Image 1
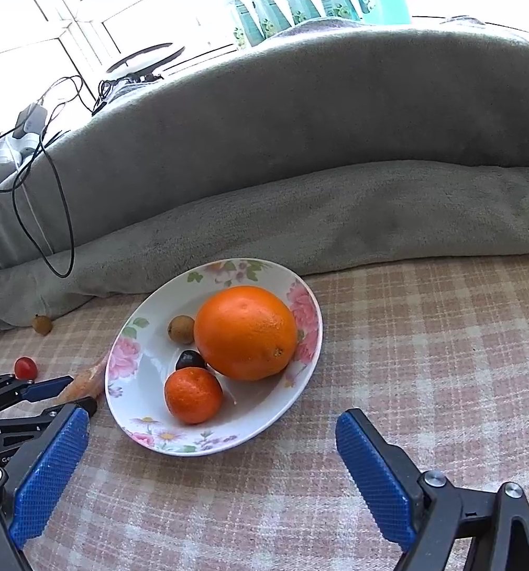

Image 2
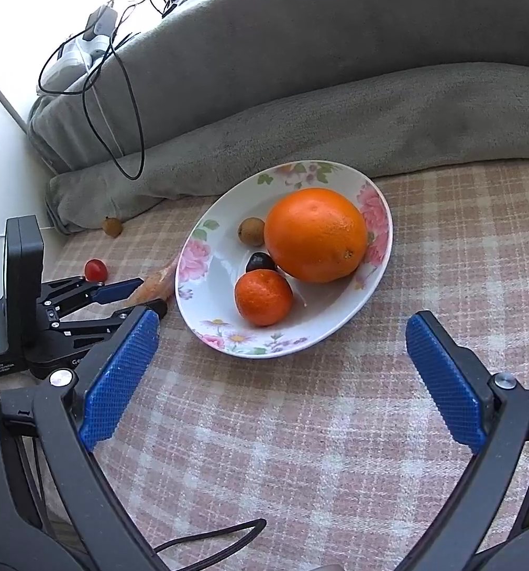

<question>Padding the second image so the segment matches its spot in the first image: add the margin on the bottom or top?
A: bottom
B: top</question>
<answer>B</answer>
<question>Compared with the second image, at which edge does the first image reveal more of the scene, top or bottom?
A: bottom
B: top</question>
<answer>B</answer>
